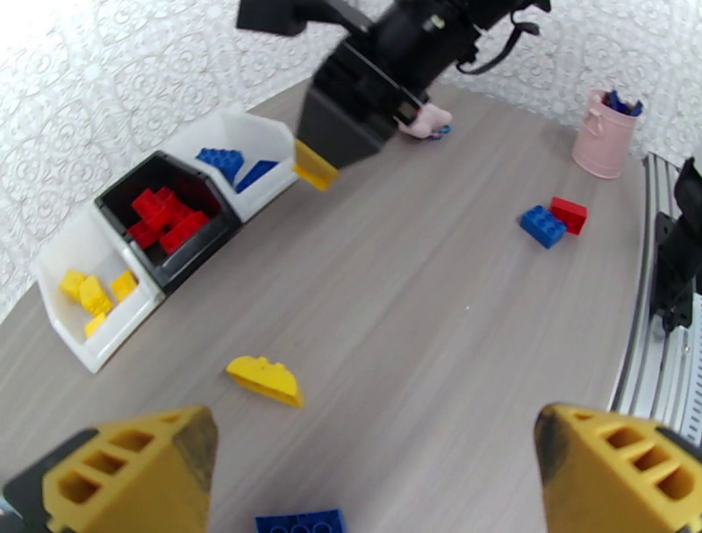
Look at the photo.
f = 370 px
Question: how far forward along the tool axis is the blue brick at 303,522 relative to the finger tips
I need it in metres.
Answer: 0.036

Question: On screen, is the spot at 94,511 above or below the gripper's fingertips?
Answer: below

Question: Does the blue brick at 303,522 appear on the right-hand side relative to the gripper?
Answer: no

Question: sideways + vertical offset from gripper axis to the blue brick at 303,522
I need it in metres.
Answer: left: 0.049, down: 0.182

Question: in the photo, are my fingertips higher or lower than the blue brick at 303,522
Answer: higher

